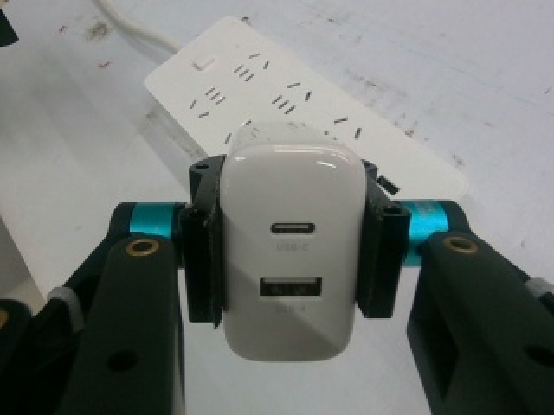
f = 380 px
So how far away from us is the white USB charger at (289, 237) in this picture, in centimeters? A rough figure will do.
9 cm
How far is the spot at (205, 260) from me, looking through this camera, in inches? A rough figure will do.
3 in
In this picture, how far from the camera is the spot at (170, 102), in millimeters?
253 mm
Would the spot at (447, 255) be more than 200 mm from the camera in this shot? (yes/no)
No
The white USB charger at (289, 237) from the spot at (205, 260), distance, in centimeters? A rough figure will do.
2 cm
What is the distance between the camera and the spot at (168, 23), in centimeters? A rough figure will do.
34 cm
